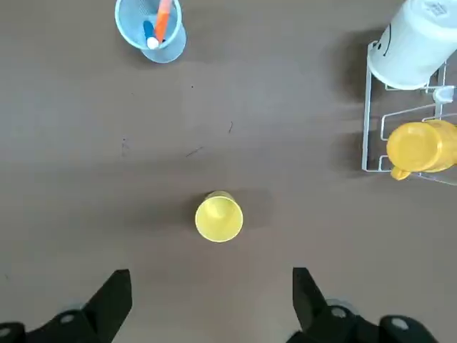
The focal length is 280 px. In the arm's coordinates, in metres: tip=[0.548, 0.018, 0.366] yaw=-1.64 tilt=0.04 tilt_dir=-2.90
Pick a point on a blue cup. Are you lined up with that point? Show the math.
Blue cup: at (132, 13)
Where the gripper would land: (222, 171)
Offset right in the picture ≈ -0.129 m
Offset up in the picture ≈ 0.247 m
Picture right, in the arm's axes = (cos(yaw), sin(yaw)) = (cos(-1.64), sin(-1.64)) = (-0.069, -0.998)
Picture up, in the arm's axes = (-sin(yaw), cos(yaw)) = (0.998, -0.069)
Move = offset right × picture right + offset up × picture up = -0.129 × (-0.069, -0.998) + 0.247 × (0.998, -0.069) = (0.255, 0.112) m
Target = tip + move = (0.548, 0.018) + (0.255, 0.112) = (0.803, 0.130) m
Length of the move = √(0.255² + 0.112²) = 0.279 m
Lined up (within 0.02 m)? 0.279 ≥ 0.02, so no
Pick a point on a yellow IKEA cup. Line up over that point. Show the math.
Yellow IKEA cup: at (219, 214)
Where the gripper would land: (222, 171)
Offset right in the picture ≈ -0.005 m
Offset up in the picture ≈ -0.067 m
Picture right, in the arm's axes = (cos(yaw), sin(yaw)) = (cos(-1.64), sin(-1.64)) = (-0.069, -0.998)
Picture up, in the arm's axes = (-sin(yaw), cos(yaw)) = (0.998, -0.069)
Move = offset right × picture right + offset up × picture up = -0.005 × (-0.069, -0.998) + (-0.067) × (0.998, -0.069) = (-0.067, 0.010) m
Target = tip + move = (0.548, 0.018) + (-0.067, 0.010) = (0.481, 0.028) m
Length of the move = √((-0.067)² + 0.010²) = 0.068 m
Lined up before the move (within 0.02 m)? 0.068 ≥ 0.02, so no
